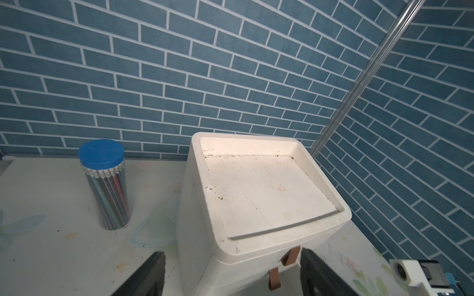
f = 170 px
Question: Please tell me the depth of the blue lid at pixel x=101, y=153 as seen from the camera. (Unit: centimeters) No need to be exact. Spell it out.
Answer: Thirty centimetres

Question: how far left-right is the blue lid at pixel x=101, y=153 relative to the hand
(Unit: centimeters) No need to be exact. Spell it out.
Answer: Twenty-three centimetres left

